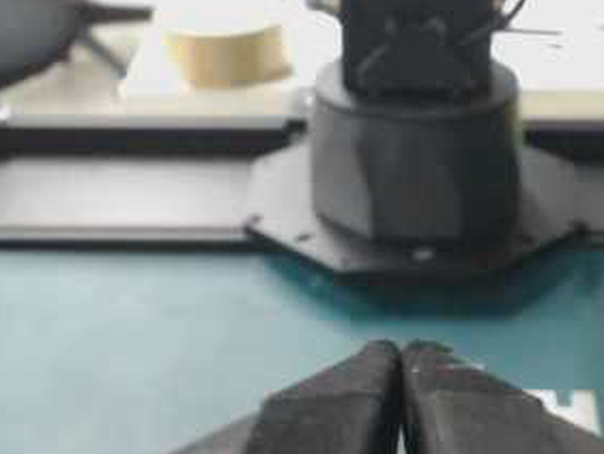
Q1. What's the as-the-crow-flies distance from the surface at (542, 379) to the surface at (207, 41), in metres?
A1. 0.504

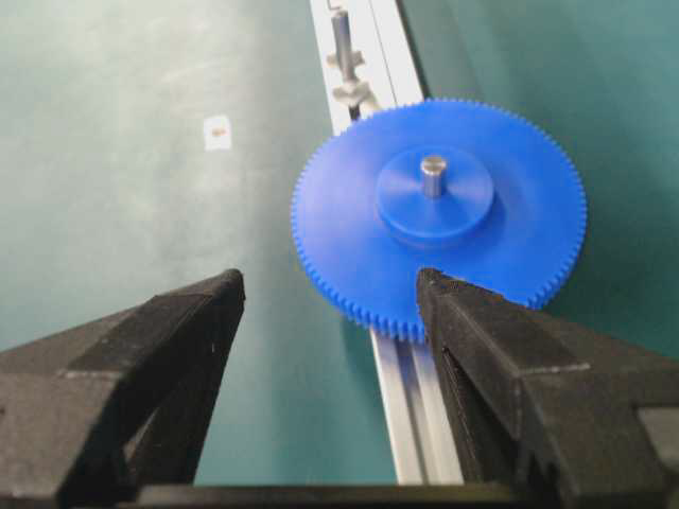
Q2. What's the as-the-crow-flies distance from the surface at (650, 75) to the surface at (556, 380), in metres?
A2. 0.438

